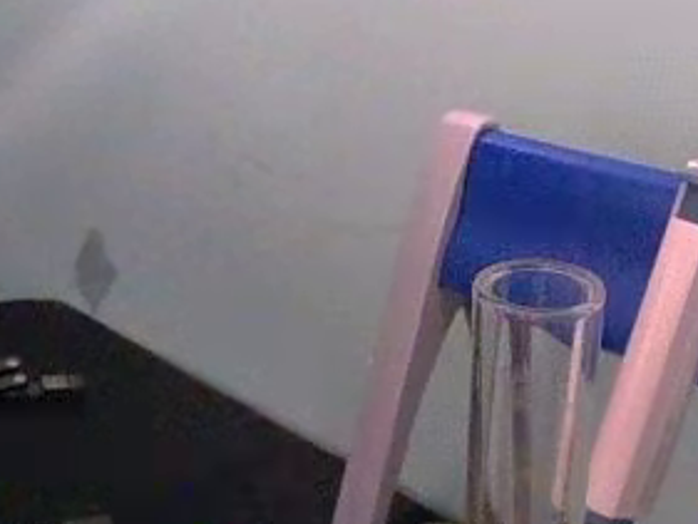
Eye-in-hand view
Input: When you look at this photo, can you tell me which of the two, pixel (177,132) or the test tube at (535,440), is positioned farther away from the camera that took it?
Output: pixel (177,132)
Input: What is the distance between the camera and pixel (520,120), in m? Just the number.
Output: 0.51
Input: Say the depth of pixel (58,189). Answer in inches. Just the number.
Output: 35
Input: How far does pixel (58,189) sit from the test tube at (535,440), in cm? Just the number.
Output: 82
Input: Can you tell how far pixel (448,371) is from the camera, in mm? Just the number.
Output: 591
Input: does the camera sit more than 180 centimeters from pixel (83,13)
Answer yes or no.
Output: no
